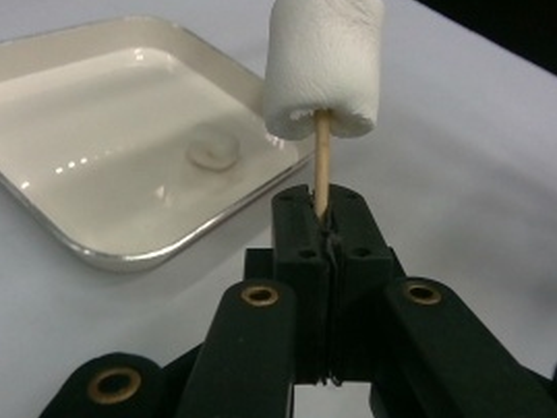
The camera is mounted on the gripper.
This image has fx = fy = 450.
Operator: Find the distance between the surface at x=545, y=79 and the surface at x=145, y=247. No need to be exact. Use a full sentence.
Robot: In the real scene, the surface at x=545, y=79 and the surface at x=145, y=247 are separated by 429 millimeters, point to point.
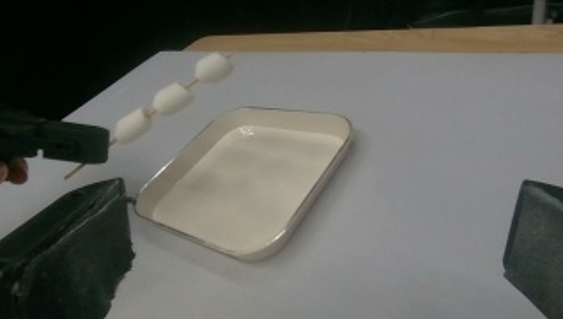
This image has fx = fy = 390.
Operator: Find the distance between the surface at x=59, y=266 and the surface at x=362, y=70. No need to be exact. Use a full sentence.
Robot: In the real scene, the surface at x=59, y=266 and the surface at x=362, y=70 are separated by 384 millimeters, point to point.
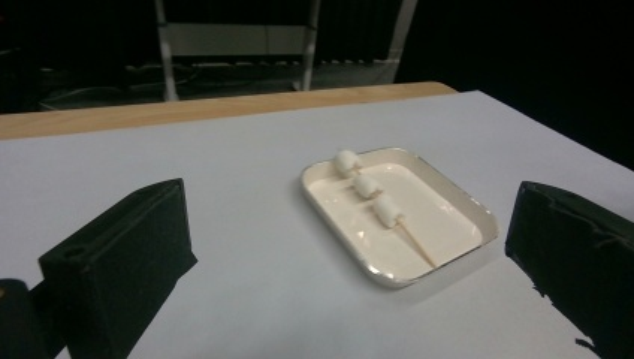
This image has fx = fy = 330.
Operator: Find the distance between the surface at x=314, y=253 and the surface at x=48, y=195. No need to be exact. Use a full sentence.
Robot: In the real scene, the surface at x=314, y=253 and the surface at x=48, y=195 are separated by 231 millimeters, point to point.
